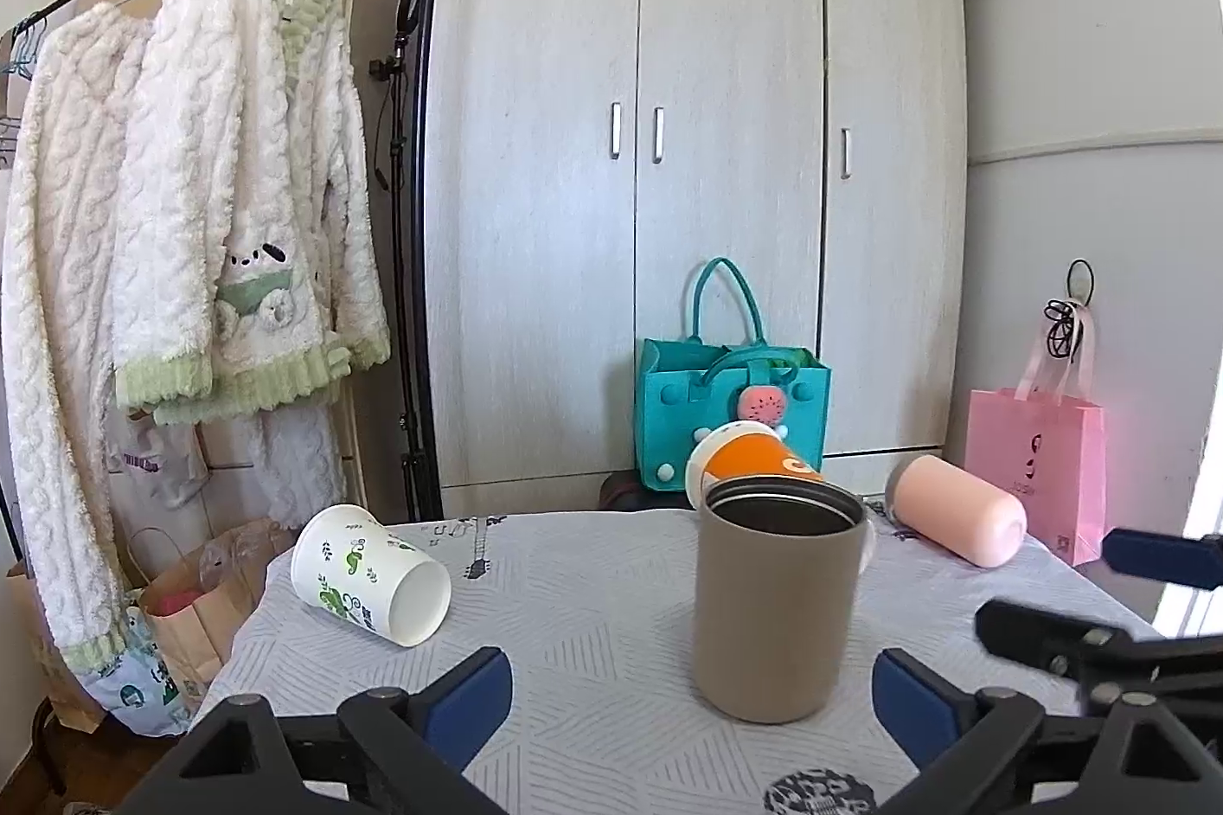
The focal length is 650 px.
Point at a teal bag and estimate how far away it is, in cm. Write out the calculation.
Location: (688, 387)
Endpoints: (636, 376), (827, 368)
Span in pixels = sqrt((827 - 636)^2 + (376 - 368)^2) = 191 px
Real span ≈ 28.9 cm
Depth = focal length * real span / span in pixels = 650 * 28.9 / 191 = 98.4 cm
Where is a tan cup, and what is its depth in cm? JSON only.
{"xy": [780, 543], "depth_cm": 25.9}
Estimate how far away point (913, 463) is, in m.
0.502
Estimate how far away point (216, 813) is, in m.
0.054
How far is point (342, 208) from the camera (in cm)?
78.8
